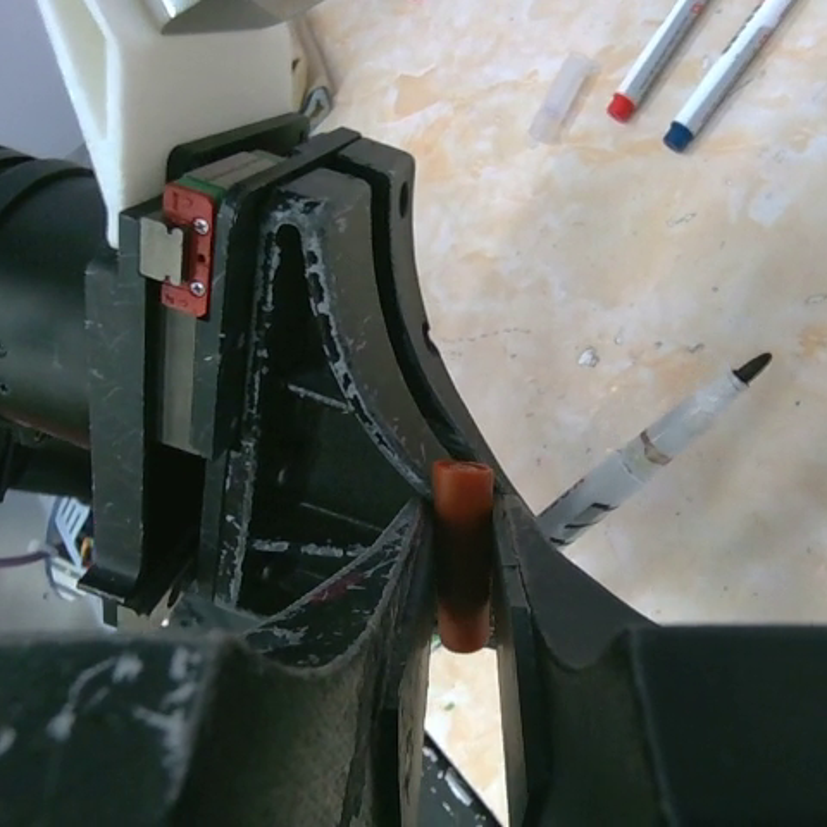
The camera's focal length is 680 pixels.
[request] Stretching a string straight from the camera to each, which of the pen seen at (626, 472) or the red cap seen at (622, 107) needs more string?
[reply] the red cap
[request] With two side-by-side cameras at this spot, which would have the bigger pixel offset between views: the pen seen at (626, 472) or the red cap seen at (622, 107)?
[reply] the pen
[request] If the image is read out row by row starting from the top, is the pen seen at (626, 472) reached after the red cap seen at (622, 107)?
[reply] yes
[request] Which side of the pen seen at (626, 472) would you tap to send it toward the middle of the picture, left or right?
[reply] right
